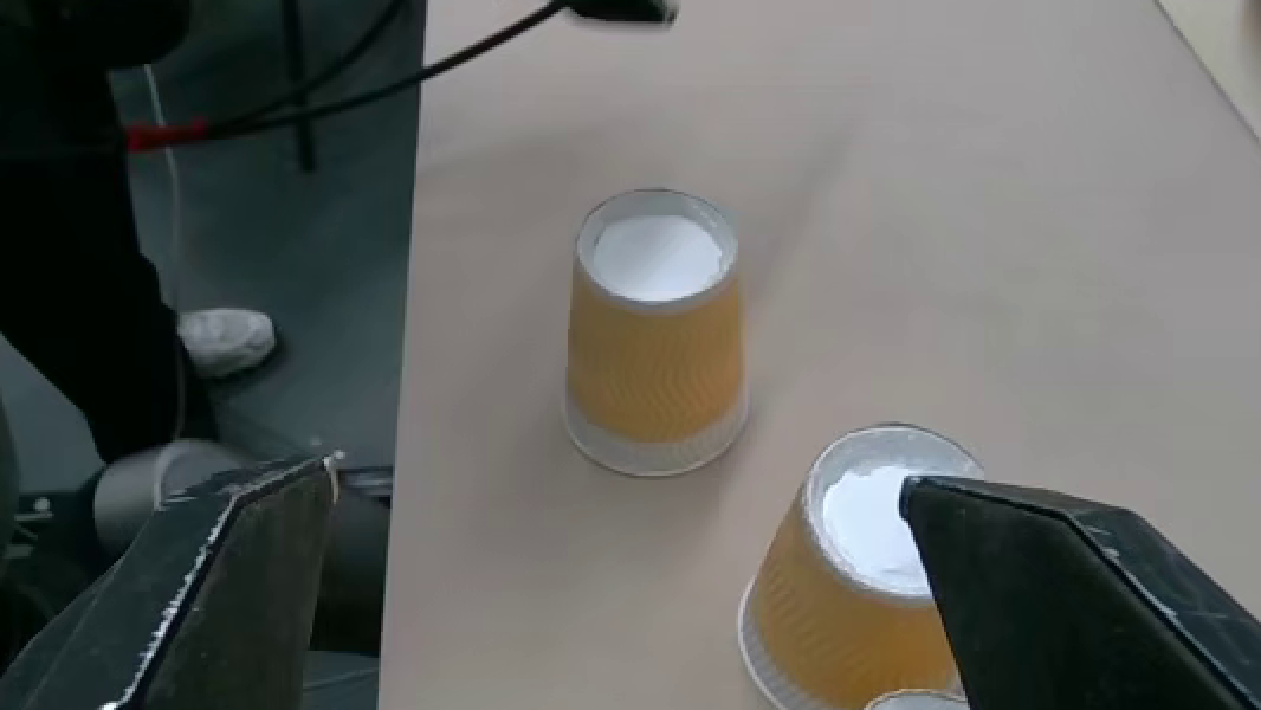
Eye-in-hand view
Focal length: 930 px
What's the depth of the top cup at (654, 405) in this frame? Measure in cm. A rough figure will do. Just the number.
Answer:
32
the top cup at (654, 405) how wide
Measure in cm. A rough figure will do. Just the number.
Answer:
6
